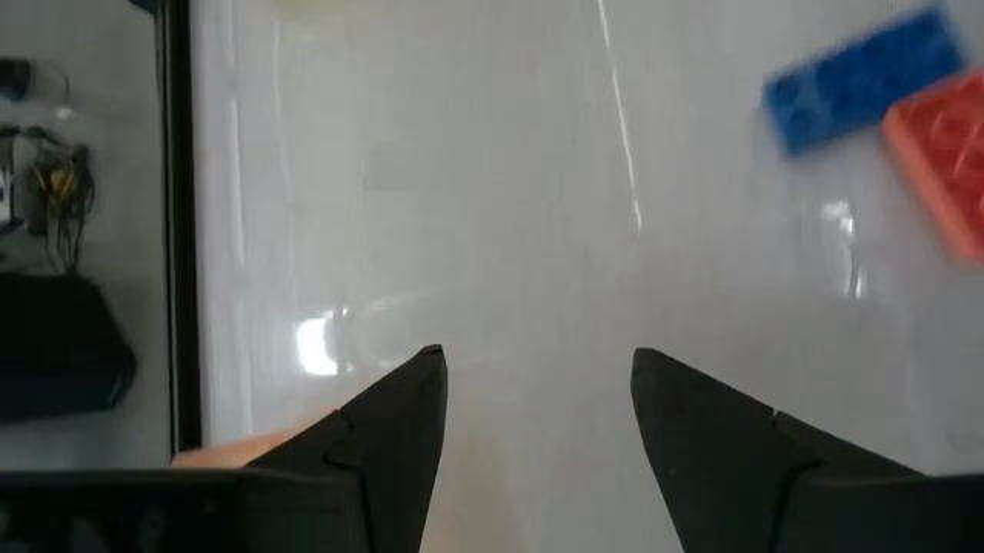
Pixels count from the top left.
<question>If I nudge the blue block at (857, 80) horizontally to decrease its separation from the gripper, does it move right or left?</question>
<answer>Left</answer>
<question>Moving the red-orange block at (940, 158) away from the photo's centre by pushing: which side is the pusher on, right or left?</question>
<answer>Left</answer>
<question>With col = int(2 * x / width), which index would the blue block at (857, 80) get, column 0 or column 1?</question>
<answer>Column 1</answer>
